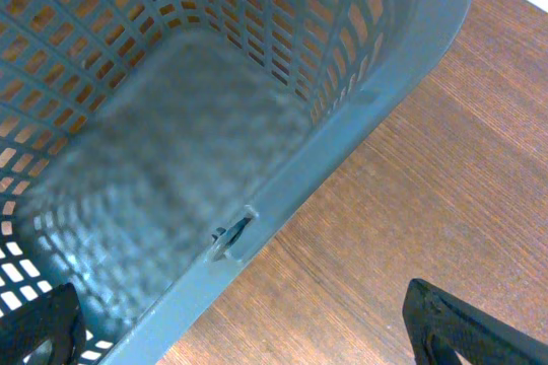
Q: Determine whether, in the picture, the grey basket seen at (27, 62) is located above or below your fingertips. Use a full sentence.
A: The grey basket seen at (27, 62) appears above the fingertips in the picture.
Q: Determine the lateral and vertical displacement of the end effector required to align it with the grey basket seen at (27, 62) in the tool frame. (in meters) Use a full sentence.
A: It's 0.193 metres to the left and 0.041 metres up in the gripper's frame.
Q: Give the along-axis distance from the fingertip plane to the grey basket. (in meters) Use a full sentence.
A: Along the tool axis, the grey basket sits beyond the tool tip by 0.236 metres.
